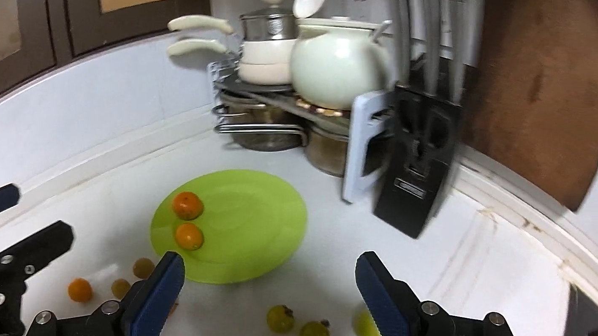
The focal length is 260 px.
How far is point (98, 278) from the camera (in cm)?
28.2
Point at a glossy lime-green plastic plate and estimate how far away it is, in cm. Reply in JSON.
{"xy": [251, 223], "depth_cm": 35.9}
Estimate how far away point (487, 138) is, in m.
0.303
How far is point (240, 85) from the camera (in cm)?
48.8
